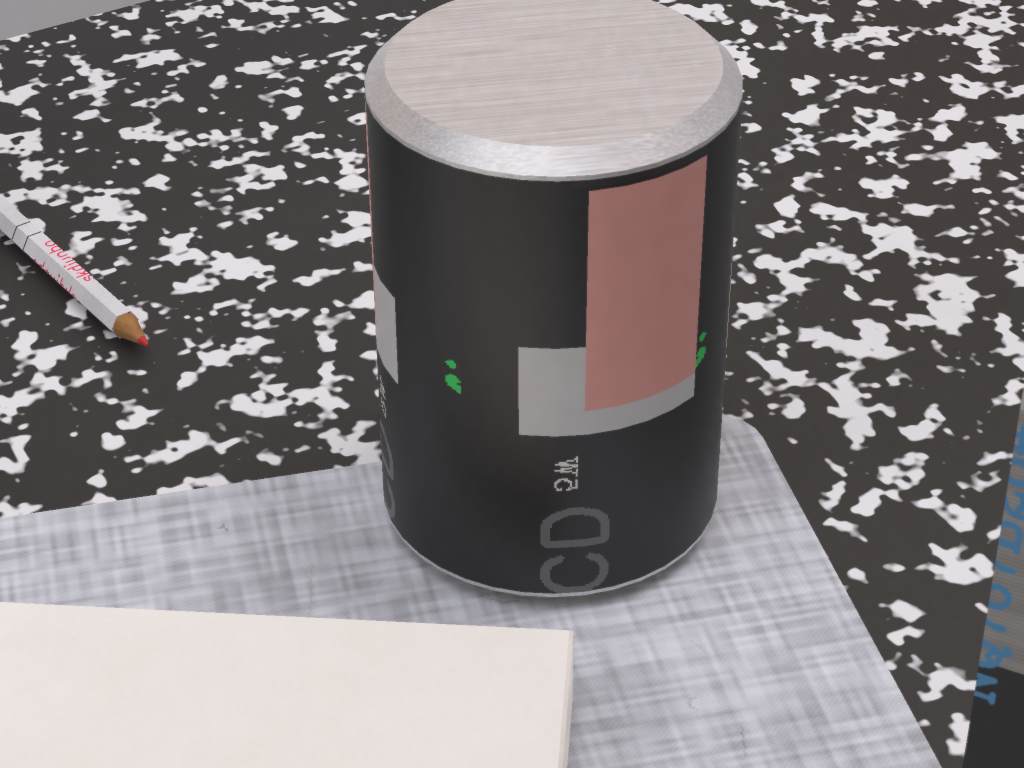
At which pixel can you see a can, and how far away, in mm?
(552,286), 427 mm

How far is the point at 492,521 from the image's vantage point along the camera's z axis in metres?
0.464

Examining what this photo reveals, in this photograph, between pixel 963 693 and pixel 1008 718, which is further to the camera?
pixel 963 693

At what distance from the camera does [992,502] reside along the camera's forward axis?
50.8cm

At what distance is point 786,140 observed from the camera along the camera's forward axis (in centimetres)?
63.9

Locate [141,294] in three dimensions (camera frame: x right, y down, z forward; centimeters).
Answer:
(-9.4, -2.3, 57.7)

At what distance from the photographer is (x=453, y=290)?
434 millimetres

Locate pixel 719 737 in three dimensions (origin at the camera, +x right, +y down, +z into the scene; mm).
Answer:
(41, 70, 446)

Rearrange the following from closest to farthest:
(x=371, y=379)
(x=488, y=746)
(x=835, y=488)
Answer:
(x=488, y=746) < (x=835, y=488) < (x=371, y=379)

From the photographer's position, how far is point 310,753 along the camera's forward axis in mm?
414

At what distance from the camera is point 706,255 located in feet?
1.447

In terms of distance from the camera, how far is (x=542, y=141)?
0.416 meters

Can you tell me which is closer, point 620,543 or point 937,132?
point 620,543

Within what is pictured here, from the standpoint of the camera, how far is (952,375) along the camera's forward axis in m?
0.547

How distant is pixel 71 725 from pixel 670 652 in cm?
12.3

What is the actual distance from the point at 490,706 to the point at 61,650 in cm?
8.4

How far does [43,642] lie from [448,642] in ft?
0.257
